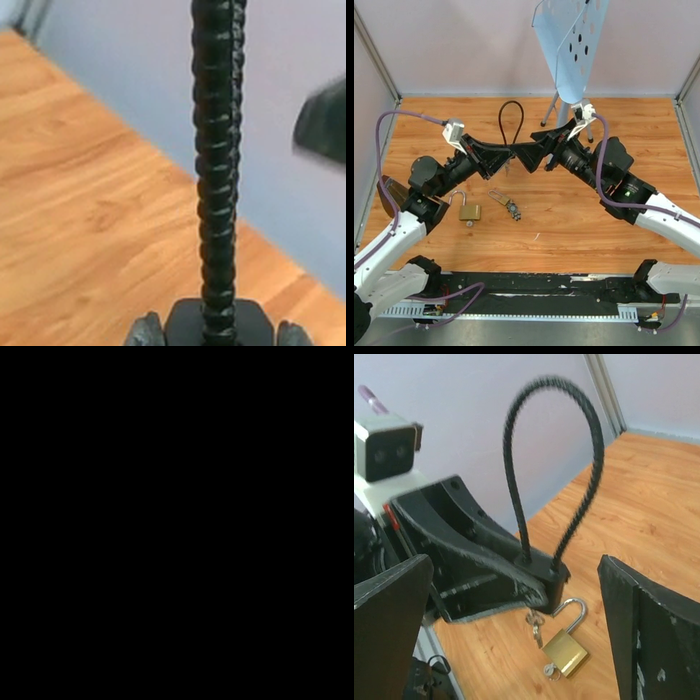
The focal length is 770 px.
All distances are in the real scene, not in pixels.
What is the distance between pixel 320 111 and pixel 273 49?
0.70 metres

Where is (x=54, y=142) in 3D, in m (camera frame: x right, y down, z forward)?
(-0.118, -0.029, 0.793)

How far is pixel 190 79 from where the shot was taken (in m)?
0.91

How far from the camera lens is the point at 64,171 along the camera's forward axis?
0.76 meters

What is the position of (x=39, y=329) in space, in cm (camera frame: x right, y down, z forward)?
(-10.0, 11.9, 58.2)

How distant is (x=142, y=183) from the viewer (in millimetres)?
808

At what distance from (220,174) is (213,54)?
0.059ft

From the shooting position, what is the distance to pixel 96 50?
0.97 meters

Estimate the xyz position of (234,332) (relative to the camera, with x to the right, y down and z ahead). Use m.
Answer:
(0.010, 0.025, 0.120)

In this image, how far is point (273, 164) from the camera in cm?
88.0

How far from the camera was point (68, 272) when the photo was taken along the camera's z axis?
64.7 centimetres

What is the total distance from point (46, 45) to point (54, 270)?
43.9 centimetres

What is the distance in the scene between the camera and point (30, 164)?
2.448 ft

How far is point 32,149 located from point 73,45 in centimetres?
25.7

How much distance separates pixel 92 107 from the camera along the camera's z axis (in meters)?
0.89

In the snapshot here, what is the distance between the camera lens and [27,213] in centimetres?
68.4
